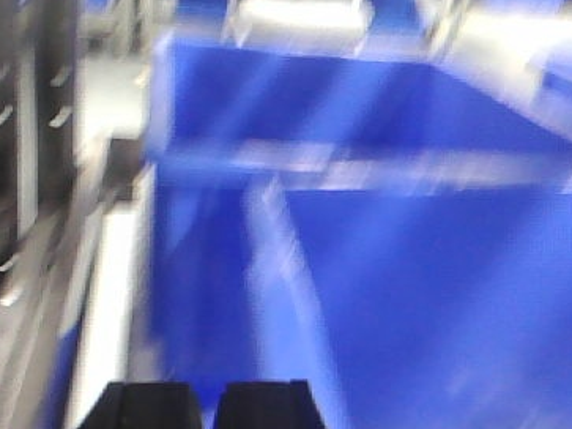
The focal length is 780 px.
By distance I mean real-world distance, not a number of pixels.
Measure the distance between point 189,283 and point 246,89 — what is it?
0.418m

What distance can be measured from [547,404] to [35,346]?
0.349m

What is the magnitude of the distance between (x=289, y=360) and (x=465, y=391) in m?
0.281

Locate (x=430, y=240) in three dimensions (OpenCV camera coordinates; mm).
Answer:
(85, 16, 480)

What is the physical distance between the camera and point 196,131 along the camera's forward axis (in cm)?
91.2

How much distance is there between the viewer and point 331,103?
3.049 ft

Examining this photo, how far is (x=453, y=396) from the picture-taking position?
1.744ft

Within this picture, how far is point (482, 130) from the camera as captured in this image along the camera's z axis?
31.54 inches

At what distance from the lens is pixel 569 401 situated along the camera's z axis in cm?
54.3

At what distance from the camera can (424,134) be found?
2.989 ft

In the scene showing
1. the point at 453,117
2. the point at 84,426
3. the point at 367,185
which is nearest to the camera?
the point at 84,426

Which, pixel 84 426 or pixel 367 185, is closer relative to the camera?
pixel 84 426

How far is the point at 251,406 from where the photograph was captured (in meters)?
0.106

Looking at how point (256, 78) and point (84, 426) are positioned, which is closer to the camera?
point (84, 426)

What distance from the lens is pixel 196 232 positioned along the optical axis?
516 mm

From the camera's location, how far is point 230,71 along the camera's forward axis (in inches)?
35.51

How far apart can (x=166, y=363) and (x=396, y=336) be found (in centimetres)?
17.5

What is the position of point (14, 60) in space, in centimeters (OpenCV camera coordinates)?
(-26.8, -15.3, 74.9)

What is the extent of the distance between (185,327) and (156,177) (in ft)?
0.402

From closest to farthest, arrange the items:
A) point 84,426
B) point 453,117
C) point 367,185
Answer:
point 84,426 < point 367,185 < point 453,117

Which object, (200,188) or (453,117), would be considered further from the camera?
(453,117)

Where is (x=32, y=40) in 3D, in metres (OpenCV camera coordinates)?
(-0.262, -0.181, 0.784)

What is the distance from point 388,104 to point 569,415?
47.5 centimetres
